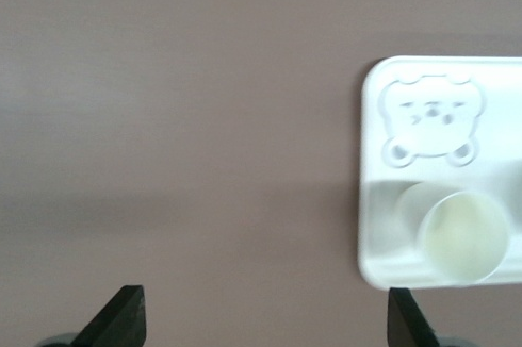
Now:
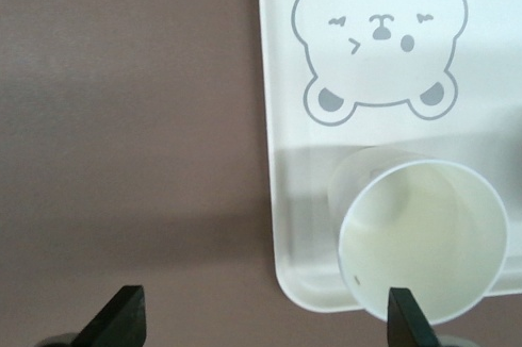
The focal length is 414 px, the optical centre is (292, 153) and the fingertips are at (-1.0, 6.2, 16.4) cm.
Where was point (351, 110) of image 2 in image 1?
[411, 159]
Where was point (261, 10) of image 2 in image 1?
[364, 97]
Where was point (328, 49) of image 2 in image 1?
[399, 121]
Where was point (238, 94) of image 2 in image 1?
[342, 146]
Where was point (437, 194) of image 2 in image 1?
[465, 215]
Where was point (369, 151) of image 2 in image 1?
[422, 185]
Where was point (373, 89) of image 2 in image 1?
[426, 147]
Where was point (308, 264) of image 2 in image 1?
[380, 257]
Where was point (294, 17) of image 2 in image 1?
[379, 101]
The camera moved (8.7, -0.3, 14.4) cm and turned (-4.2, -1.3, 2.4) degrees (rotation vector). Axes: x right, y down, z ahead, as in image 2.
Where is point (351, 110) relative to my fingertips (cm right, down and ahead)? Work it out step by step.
In image 1: (411, 159)
Lens distortion: small
Without the rotation = (411, 159) rotated by (4.2, 1.3, -2.4) degrees = (421, 123)
Shift in x = 421 − 351 = 70 px
Pixels from centre = 421 − 292 = 129 px
Depth = (focal length × move right − pixels from centre × move ahead) ÷ shift = (414 × 8.7 − 129 × 14.4) ÷ 70 = (3601.8 − 1857.6) ÷ 70 = 1744.2 ÷ 70 = 24.9 cm
Right of the camera = (x − centre x) × depth ÷ focal length = (351 − 292) × 24.9 ÷ 414 = 3.5 cm
Down from the camera = (y − centre y) × depth ÷ focal length = (110 − 153) × 24.9 ÷ 414 = -2.6 cm
From the fingertips = (right, down, depth) − fingertips = (3.5, -2.6, 24.9) − (-1.0, 6.2, 16.4) = (4.5, -8.8, 8.5) cm
Would closing now pinch that exact spot? no
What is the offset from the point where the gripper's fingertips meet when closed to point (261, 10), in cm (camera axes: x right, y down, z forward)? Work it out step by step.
In image 1: (364, 97)
Lens distortion: small
Without the rotation = (364, 97) rotated by (4.2, 1.3, -2.4) degrees = (372, 62)
Shift in x = 372 − 261 = 111 px
Pixels from centre = 372 − 292 = 80 px
Depth = (focal length × move right − pixels from centre × move ahead) ÷ shift = (414 × 8.7 − 80 × 14.4) ÷ 111 = (3601.8 − 1152) ÷ 111 = 2449.8 ÷ 111 = 22.1 cm
Right of the camera = (x − centre x) × depth ÷ focal length = (261 − 292) × 22.1 ÷ 414 = -1.7 cm
Down from the camera = (y − centre y) × depth ÷ focal length = (10 − 153) × 22.1 ÷ 414 = -7.6 cm
From the fingertips = (right, down, depth) − fingertips = (-1.7, -7.6, 22.1) − (-1.0, 6.2, 16.4) = (-0.7, -13.8, 5.7) cm
Would closing now pinch that exact spot? no
